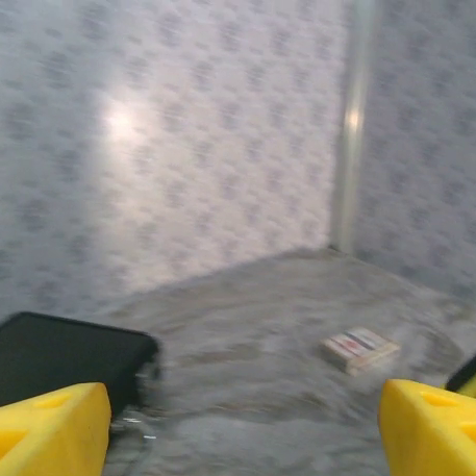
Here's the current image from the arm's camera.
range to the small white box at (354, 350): 53 cm
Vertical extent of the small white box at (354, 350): 2 cm
